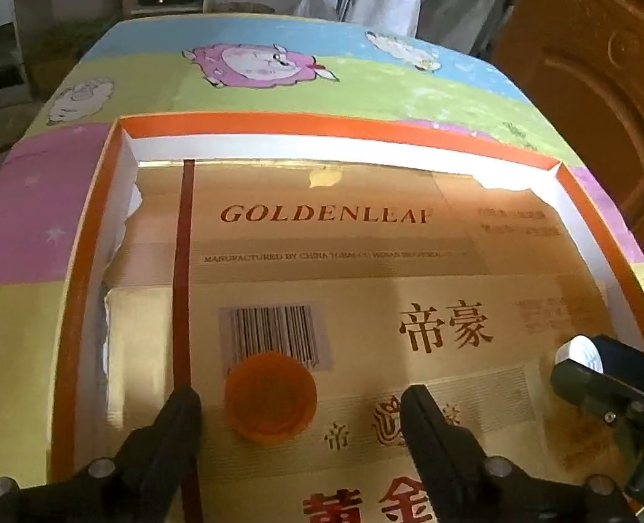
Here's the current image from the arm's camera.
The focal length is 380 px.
1. Given the spot at <225, 181> and the orange cap @ <270, 405>, return the one farther from the camera.
the spot at <225, 181>
2. What's the distance to the tray @ <85, 294> from the camera position, in centimetres?
11.6 centimeters
3. Would you say the spot at <434, 131> or the spot at <169, 351> is farther from the camera?
the spot at <434, 131>
4. What's the camera depth reading for the spot at <305, 106>, in centimetres?
25.7 centimeters
5. From the camera, how far is the spot at <116, 221>, in centimetres?
15.1 centimeters
6. What's the distance to the spot at <421, 212> from the camera position, in centimetres?
20.3 centimeters
